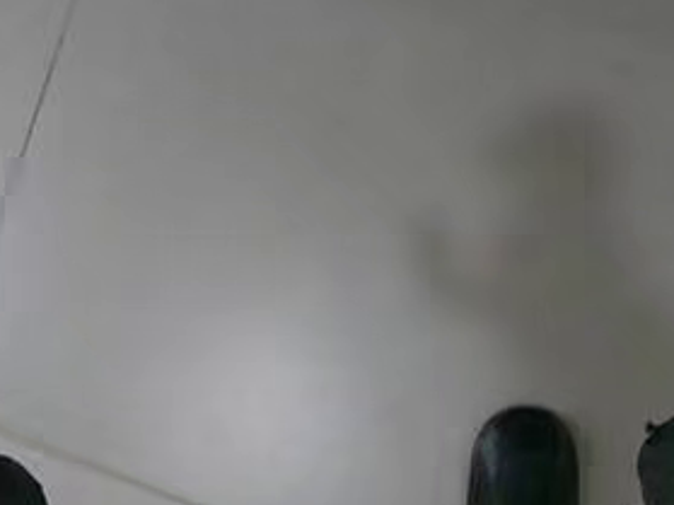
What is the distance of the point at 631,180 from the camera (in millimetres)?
654

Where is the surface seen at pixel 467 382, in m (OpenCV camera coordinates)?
(0.085, 0.087, 0.650)

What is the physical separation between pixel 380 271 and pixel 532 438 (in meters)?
0.147

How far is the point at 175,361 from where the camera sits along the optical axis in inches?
26.30

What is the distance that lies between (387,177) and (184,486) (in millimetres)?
249

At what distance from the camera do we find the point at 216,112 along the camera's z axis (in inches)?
26.20

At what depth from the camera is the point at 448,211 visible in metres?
0.656

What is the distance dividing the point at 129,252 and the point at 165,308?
0.147ft

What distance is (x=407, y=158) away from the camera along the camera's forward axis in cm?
65.8

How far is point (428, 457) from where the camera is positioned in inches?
25.52

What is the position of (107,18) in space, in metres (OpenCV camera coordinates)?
(-0.155, -0.157, 0.674)

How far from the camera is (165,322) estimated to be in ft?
2.198

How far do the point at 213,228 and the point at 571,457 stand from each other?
274 mm

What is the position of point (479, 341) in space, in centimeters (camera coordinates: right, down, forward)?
(9.3, 6.0, 65.3)

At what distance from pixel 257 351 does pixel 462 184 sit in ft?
0.575

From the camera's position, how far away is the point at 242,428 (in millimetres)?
659

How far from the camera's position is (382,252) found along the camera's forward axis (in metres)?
0.655

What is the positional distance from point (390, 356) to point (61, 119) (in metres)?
0.274
